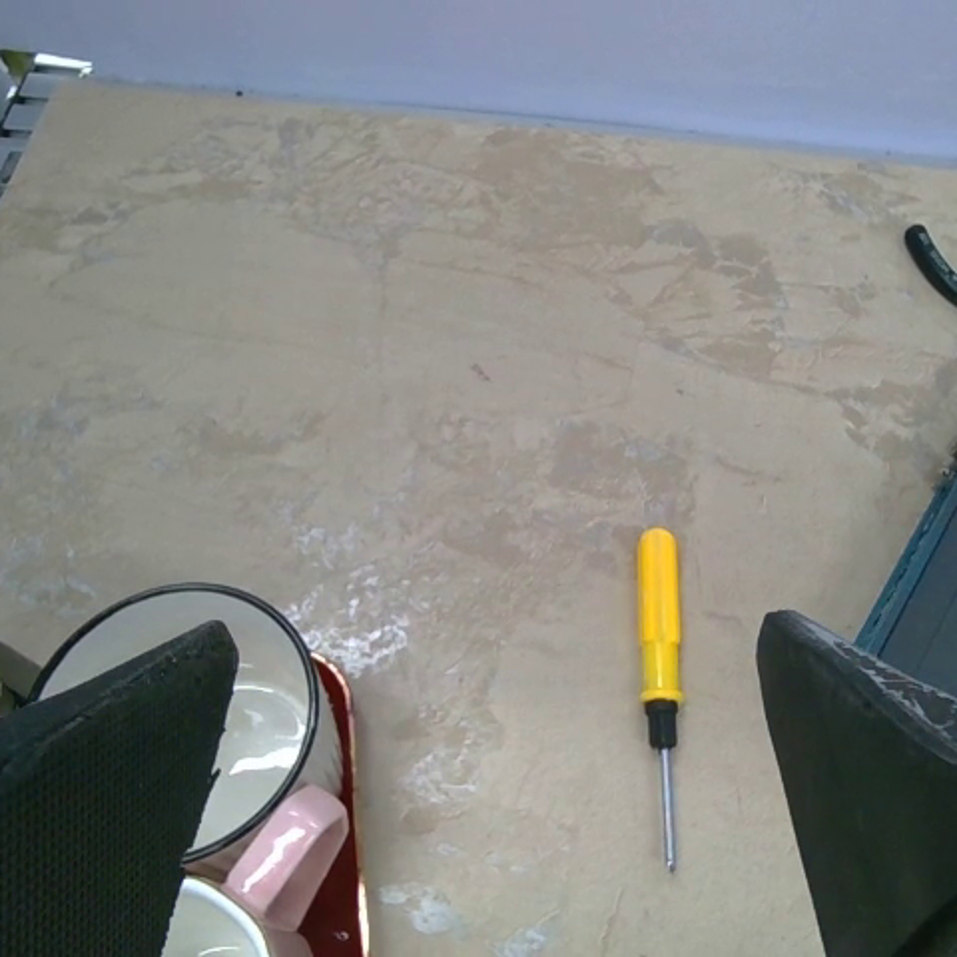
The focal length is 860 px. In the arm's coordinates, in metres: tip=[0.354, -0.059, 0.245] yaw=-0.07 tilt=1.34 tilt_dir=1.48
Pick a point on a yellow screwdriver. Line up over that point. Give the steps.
Yellow screwdriver: at (660, 579)
Spot straight below the gripper: (487, 824)
Offset right in the image ≈ 0.074 m
Offset up in the image ≈ 0.102 m
Image right, in the arm's axes = (cos(yaw), sin(yaw)) = (cos(-0.07), sin(-0.07)) = (0.998, -0.070)
Image up, in the arm's axes = (-sin(yaw), cos(yaw)) = (0.070, 0.998)
Move = offset right × image right + offset up × image up = 0.074 × (0.998, -0.070) + 0.102 × (0.070, 0.998) = (0.081, 0.097) m
Target = tip + move = (0.354, -0.059) + (0.081, 0.097) = (0.435, 0.038) m
Length of the move = √(0.081² + 0.097²) = 0.126 m
Lined up to begin with (within 0.02 m)? 0.126 ≥ 0.02, so no
